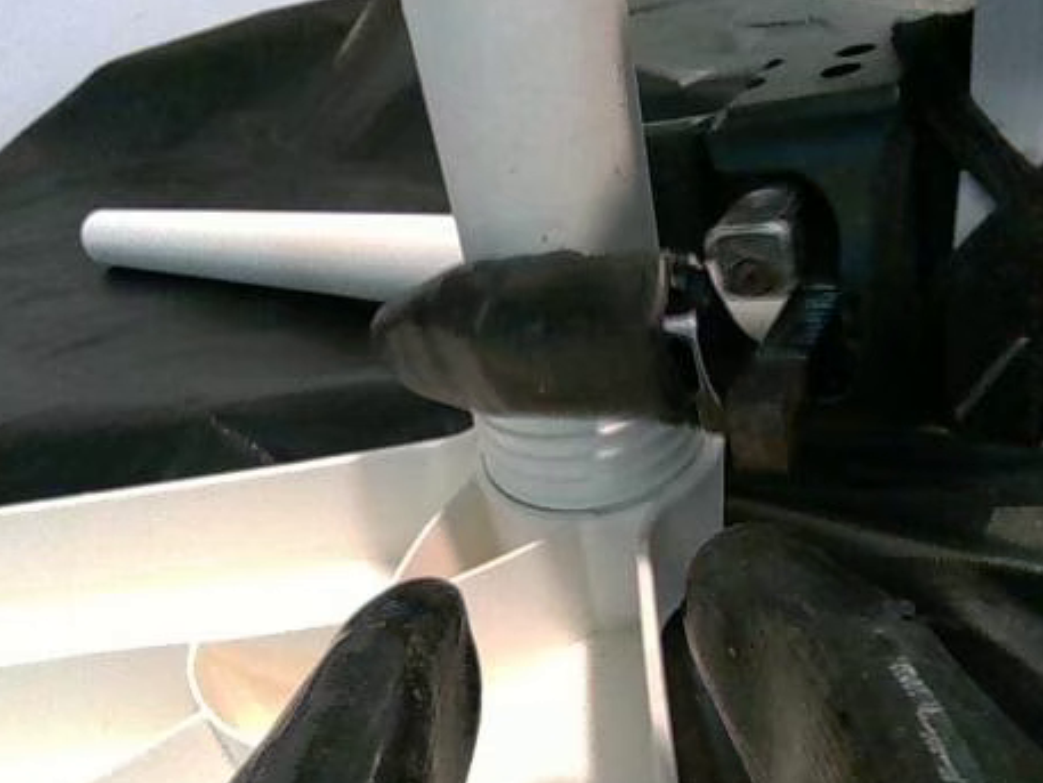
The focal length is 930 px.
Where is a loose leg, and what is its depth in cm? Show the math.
Position in the image: (270, 252)
Edges: (270, 287), (272, 211)
Size in the image = √((272 − 270)² + (287 − 211)²) = 76 px
Real size ≈ 2.9 cm
Depth = focal length × real size ÷ size in the image = 930 × 2.9 ÷ 76 = 35.5 cm
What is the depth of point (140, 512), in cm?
21.8
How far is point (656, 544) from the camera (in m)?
0.17
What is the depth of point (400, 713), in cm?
7.3
